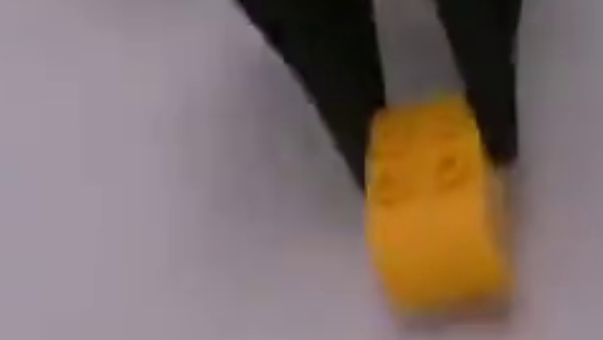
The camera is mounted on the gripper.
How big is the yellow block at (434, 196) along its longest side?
2.2 inches
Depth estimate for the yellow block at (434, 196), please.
9.8 inches
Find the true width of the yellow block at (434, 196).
1.3 inches
